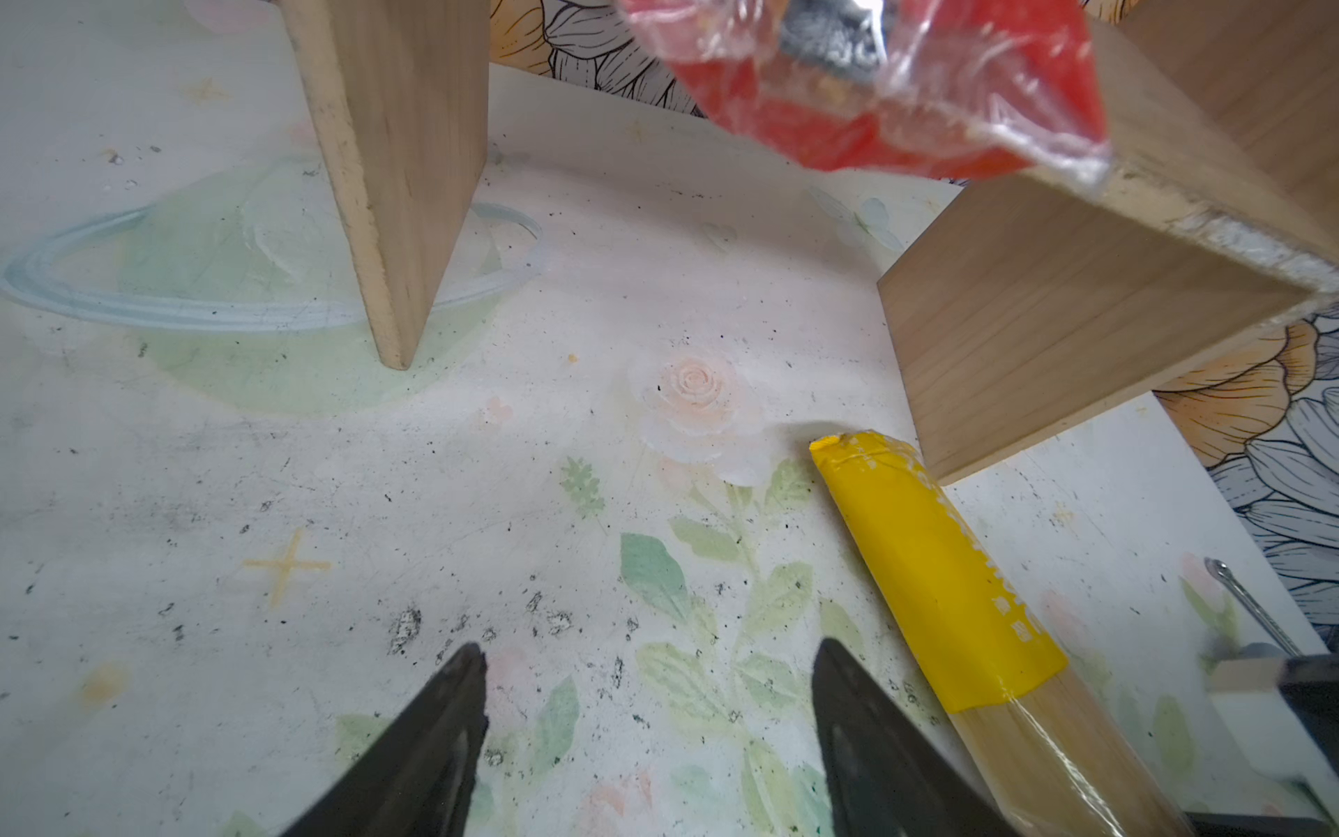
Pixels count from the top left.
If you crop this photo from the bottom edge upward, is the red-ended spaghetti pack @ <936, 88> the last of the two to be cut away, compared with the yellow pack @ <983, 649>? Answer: Yes.
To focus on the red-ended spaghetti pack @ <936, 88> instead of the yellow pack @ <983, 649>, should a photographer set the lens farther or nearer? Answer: Nearer.
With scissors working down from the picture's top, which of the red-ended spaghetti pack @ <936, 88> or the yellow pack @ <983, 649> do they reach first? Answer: The red-ended spaghetti pack.
